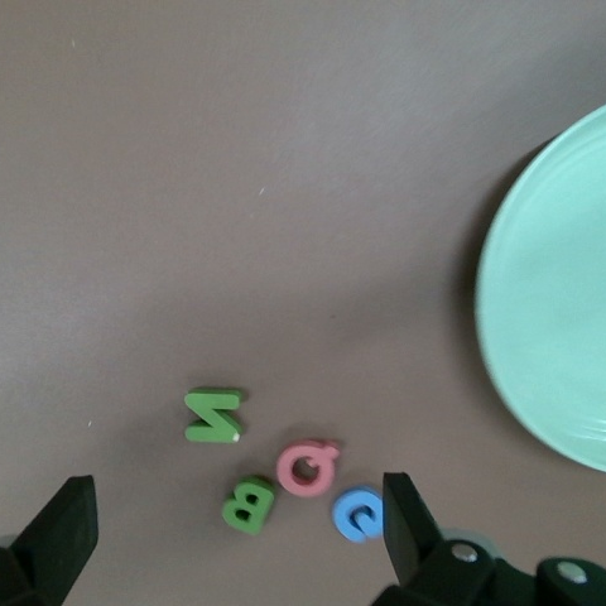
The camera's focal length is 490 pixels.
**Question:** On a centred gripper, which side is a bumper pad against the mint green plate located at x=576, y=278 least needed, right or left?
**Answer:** Left.

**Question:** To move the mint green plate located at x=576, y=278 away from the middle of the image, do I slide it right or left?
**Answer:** Right.

